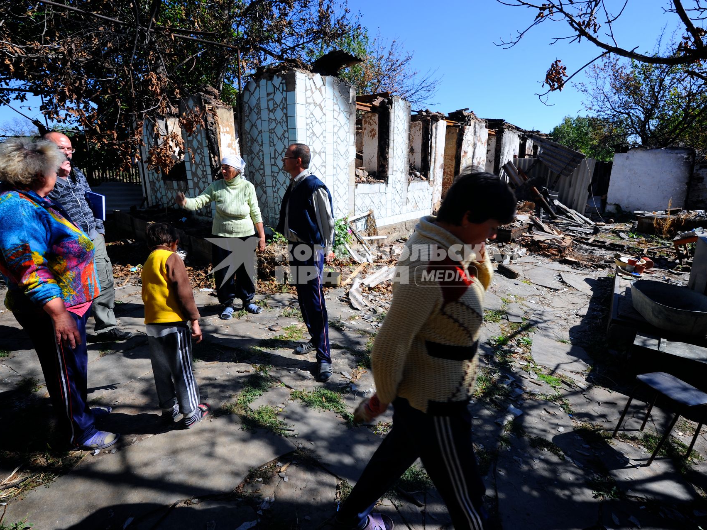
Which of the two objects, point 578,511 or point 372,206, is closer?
point 578,511

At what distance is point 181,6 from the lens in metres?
9.82

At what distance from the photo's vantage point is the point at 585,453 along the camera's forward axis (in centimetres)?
281

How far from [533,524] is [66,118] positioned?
635 centimetres

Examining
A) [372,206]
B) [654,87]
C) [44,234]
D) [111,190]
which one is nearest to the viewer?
[44,234]

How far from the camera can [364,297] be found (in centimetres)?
569

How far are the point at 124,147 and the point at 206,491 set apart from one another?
15.2 feet

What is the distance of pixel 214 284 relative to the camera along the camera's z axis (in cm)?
584

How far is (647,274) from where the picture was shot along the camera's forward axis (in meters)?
7.48

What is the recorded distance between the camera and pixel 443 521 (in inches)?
83.9

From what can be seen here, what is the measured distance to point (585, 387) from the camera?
12.4ft

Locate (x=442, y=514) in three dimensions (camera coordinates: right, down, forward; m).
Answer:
(0.53, 1.49, 2.16)

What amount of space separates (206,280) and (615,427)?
5634mm

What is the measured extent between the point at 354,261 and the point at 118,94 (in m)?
4.47

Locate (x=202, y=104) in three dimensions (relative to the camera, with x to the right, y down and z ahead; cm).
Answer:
(-258, -275, 630)

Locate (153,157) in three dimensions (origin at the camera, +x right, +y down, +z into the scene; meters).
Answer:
(-2.83, -1.52, 5.24)

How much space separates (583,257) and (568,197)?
7.89 meters

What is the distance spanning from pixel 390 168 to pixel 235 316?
5360 millimetres

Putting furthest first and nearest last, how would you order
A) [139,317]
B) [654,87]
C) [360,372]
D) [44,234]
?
1. [654,87]
2. [139,317]
3. [360,372]
4. [44,234]

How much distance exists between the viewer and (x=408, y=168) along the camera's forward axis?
31.3 ft

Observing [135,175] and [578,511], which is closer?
[578,511]

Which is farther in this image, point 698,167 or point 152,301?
point 698,167

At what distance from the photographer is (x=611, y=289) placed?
664cm
